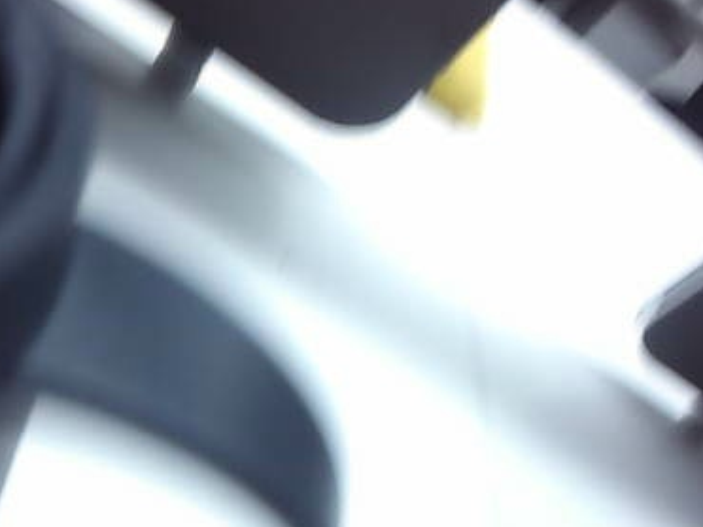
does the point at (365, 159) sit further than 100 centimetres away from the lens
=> No.
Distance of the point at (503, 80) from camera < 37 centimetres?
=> No.
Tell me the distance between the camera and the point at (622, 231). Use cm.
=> Somewhere near 77 centimetres.
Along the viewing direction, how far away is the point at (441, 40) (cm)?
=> The point at (441, 40) sits about 42 centimetres away.
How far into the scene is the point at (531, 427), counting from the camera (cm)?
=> Looks like 44 centimetres.
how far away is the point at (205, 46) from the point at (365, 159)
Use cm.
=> Straight line: 13 centimetres.
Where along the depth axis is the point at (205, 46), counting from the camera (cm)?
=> About 43 centimetres.
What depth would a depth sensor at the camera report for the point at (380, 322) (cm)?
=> The camera is 41 centimetres from the point at (380, 322).
